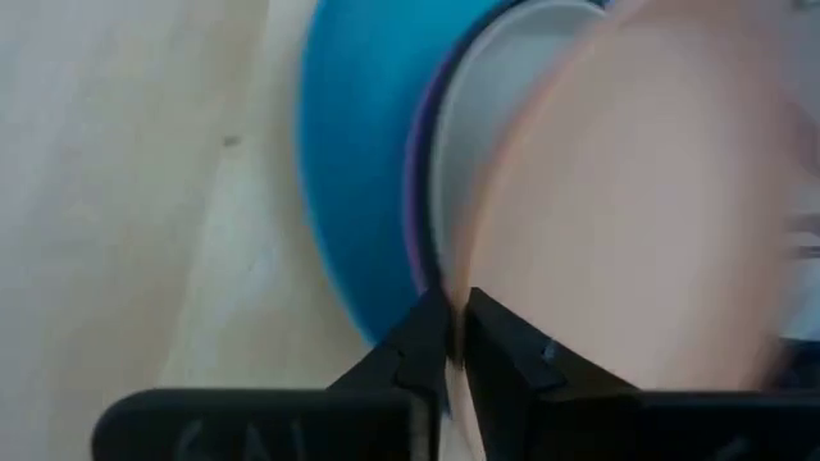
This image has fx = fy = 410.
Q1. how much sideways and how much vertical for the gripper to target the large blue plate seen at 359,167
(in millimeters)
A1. 31 millimeters to the left and 24 millimeters up

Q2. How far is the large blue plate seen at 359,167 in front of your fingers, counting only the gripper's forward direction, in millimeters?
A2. approximately 61 millimeters

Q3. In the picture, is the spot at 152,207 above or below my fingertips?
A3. above

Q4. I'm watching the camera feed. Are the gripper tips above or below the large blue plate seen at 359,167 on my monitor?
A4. below

